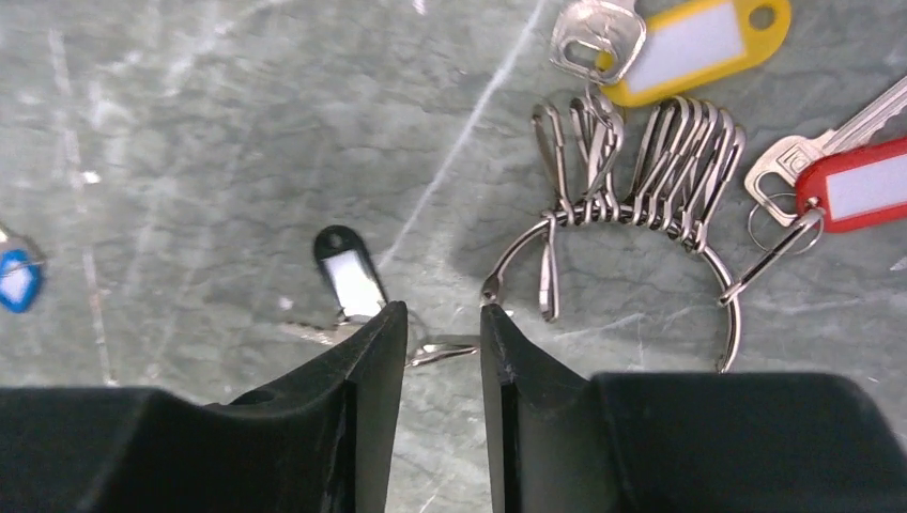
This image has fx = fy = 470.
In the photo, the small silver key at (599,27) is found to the right of the gripper.
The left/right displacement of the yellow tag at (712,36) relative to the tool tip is 74 mm right.
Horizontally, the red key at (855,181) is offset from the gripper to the right.
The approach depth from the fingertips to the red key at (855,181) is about 13 mm.
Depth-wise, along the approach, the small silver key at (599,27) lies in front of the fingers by 54 mm.
